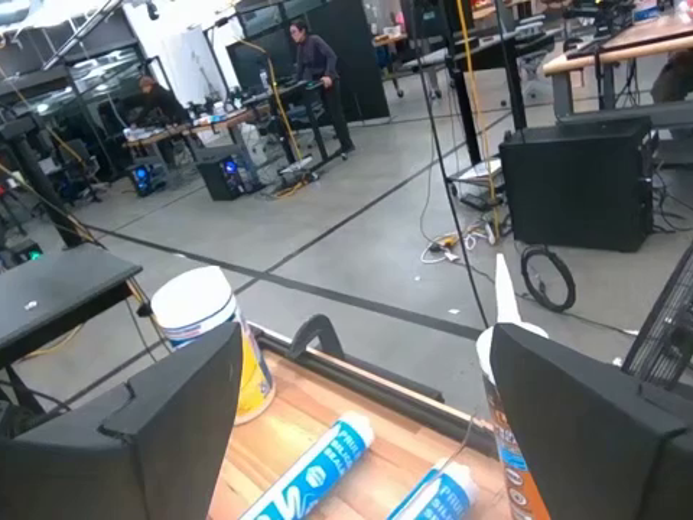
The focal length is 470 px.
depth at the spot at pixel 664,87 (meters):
2.31
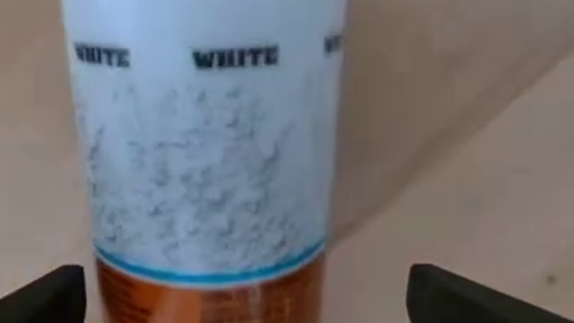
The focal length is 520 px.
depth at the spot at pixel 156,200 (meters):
0.08
